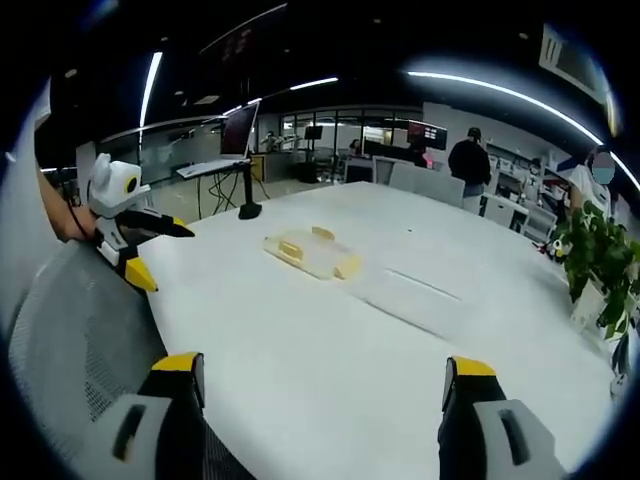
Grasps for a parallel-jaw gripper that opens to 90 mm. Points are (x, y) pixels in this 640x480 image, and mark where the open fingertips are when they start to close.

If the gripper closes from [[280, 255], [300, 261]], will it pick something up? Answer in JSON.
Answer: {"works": false, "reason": "too_narrow"}

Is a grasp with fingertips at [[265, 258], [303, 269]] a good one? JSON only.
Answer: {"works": false, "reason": "misses"}

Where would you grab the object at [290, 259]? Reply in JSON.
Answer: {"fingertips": [[273, 253], [308, 264]]}

